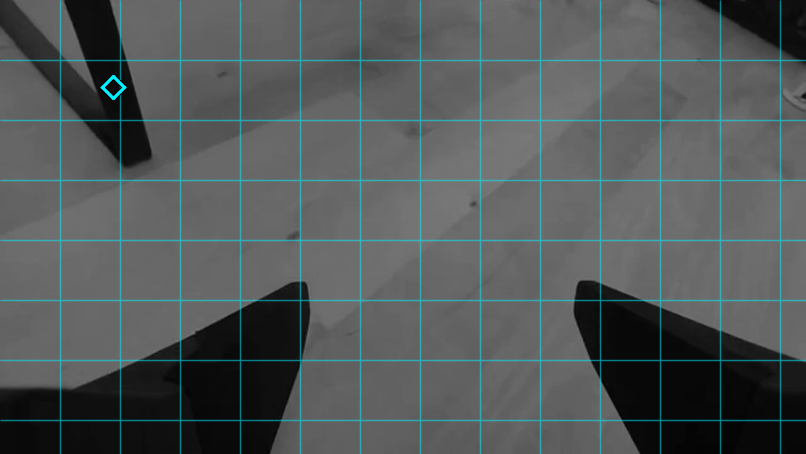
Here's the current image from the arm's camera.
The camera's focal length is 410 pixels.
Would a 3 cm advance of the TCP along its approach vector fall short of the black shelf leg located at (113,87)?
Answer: Yep.
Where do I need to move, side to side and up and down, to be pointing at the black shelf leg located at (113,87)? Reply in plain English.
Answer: Shift it 10.6 cm left and 5.4 cm up.
